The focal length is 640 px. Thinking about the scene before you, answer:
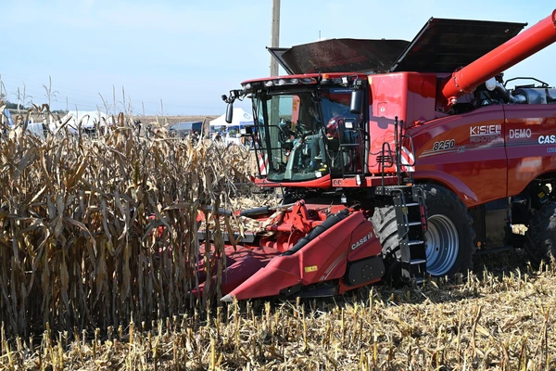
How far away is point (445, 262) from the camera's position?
6.10 meters

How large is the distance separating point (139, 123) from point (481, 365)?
2.64 meters

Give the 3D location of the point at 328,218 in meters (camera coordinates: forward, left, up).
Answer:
(5.06, -0.40, -0.26)

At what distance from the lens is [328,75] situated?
5957mm

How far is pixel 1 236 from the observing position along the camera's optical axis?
12.7 feet

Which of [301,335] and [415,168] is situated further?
[415,168]

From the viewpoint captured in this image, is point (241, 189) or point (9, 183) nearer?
point (9, 183)

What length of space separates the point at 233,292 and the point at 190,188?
2.56 ft

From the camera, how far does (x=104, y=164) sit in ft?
13.7

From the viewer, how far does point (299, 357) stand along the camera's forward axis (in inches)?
139

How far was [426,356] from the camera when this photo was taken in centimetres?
352

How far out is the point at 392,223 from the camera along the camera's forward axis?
5.58 metres

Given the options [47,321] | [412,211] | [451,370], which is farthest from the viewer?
[412,211]

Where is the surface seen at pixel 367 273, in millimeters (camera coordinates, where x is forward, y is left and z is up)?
(5047, -706, -692)

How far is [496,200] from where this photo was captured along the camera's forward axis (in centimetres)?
674

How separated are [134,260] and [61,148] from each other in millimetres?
902

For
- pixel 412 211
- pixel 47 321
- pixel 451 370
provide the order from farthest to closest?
pixel 412 211 → pixel 47 321 → pixel 451 370

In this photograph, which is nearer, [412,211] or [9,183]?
[9,183]

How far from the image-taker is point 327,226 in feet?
16.2

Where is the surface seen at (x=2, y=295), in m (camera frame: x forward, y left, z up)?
(4.00, 1.73, -0.69)

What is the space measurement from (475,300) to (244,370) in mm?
2447

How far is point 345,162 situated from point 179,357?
309cm

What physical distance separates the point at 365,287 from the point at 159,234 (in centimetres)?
183
